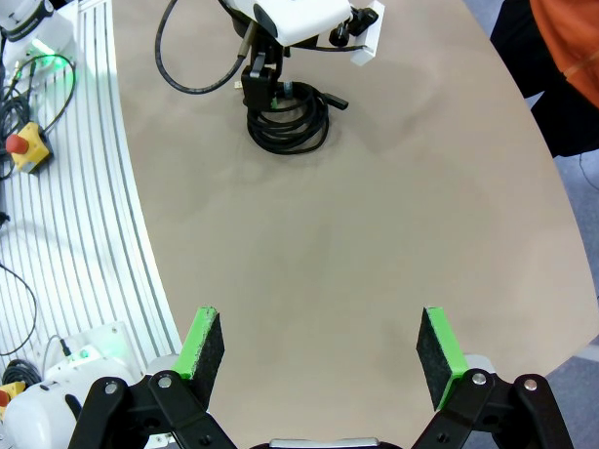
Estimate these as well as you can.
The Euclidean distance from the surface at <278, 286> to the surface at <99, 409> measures 34.9 centimetres.
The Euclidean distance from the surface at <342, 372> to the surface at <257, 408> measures 11.6 centimetres.
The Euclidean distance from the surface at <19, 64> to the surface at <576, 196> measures 211.8 centimetres.
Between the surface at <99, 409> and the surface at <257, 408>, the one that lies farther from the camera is the surface at <257, 408>.
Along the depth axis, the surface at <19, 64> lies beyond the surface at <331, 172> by 13.3 centimetres.
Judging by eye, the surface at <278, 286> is 42.6 centimetres from the camera.
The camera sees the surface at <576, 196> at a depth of 133.3 centimetres.
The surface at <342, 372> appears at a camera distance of 40.8 centimetres.
